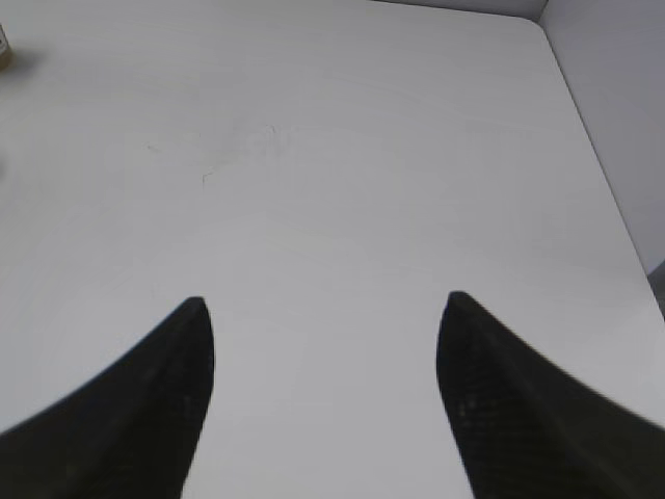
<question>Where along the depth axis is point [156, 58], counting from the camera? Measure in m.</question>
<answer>0.518</answer>
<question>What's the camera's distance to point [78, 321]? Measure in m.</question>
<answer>0.339</answer>
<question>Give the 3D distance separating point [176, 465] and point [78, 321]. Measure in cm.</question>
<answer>28.2</answer>
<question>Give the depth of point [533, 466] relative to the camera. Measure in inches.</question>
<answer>2.9</answer>
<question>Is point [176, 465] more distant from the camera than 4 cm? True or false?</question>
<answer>True.</answer>
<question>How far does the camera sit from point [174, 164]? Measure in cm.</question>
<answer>43.3</answer>
